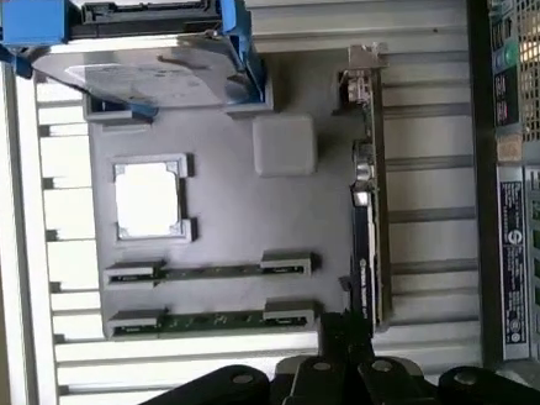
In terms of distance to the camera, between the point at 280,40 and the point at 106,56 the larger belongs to the point at 280,40.
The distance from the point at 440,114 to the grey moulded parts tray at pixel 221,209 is 7.0 inches.
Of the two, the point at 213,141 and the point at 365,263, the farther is the point at 213,141.
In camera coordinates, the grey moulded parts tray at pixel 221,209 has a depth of 14.2 inches.
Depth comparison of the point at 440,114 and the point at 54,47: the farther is the point at 440,114.
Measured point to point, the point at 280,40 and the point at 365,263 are 7.1 inches apart.
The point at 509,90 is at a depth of 12.1 inches.
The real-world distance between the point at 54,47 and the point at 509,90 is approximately 10.6 inches.
